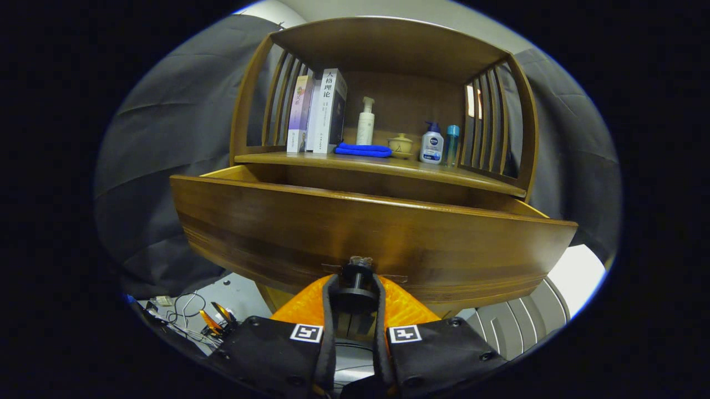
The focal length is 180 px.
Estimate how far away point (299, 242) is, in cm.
14.5
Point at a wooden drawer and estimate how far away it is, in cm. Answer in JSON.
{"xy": [279, 220], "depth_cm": 14.0}
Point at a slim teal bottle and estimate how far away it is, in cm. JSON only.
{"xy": [452, 132], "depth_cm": 42.2}
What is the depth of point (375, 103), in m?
0.506
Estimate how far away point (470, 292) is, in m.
0.145
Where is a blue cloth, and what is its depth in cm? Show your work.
Pixel: (378, 151)
Edges: (336, 147), (391, 152)
Span in pixels = √((391 − 336)² + (152 − 147)²) = 55 px
Real span ≈ 13.2 cm
Depth = focal length × real span ÷ span in pixels = 180 × 13.2 ÷ 55 = 43.2 cm
